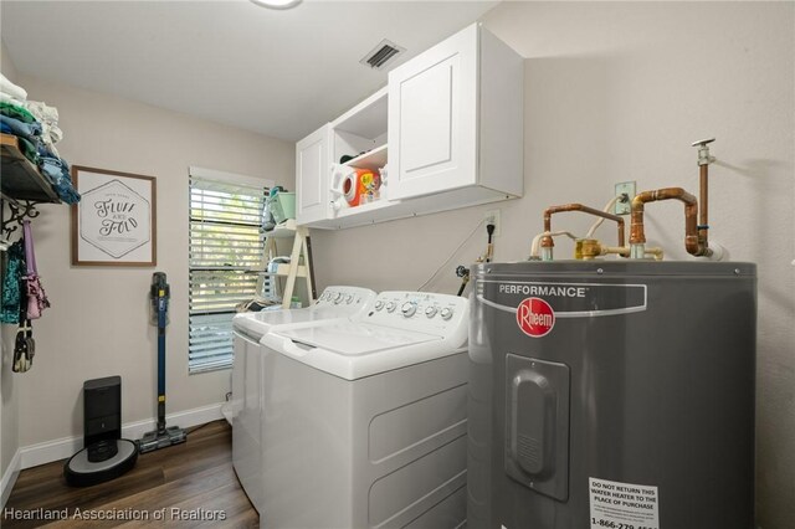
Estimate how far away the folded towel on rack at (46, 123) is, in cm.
159.8
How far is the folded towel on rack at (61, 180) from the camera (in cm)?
169.2
